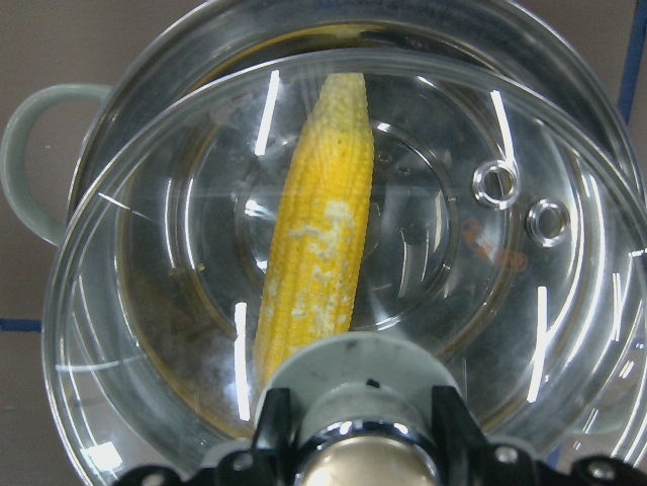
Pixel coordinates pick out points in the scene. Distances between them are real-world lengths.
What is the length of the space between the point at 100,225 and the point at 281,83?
0.092 metres

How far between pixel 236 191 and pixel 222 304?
63mm

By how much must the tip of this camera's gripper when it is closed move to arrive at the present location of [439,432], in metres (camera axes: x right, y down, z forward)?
(0.022, -0.001, -0.019)

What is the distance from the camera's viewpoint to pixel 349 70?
0.558 feet

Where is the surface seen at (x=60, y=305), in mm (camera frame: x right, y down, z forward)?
(-105, 25, 186)

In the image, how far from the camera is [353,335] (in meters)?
0.149

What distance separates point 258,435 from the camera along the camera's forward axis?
124mm

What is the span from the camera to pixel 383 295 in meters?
0.282

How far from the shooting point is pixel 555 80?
7.11 inches

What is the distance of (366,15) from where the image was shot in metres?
0.178

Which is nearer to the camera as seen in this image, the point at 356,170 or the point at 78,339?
the point at 78,339

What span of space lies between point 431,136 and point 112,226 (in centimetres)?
15.6

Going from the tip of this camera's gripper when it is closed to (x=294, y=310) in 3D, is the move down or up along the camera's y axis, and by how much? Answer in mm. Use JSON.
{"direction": "up", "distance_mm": 24}

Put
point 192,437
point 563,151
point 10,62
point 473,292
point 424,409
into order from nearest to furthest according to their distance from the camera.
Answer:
point 424,409, point 563,151, point 192,437, point 473,292, point 10,62

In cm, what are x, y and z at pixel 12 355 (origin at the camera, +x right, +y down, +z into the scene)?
(-23.7, 8.5, 35.4)

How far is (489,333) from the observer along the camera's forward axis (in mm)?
269

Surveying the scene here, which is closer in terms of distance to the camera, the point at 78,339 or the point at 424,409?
the point at 424,409

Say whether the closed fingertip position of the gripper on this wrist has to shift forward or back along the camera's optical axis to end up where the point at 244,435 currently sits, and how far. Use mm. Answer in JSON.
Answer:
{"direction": "forward", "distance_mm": 81}

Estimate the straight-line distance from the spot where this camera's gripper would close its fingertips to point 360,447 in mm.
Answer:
36

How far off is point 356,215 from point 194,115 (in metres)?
0.092

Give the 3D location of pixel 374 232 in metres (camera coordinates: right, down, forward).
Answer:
(0.029, -0.006, 0.275)

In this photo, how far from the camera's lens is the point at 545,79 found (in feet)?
0.597

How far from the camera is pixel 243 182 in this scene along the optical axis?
0.249m

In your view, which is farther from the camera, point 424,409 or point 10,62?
point 10,62

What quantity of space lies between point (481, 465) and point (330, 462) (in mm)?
38

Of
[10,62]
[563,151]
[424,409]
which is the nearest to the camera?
[424,409]
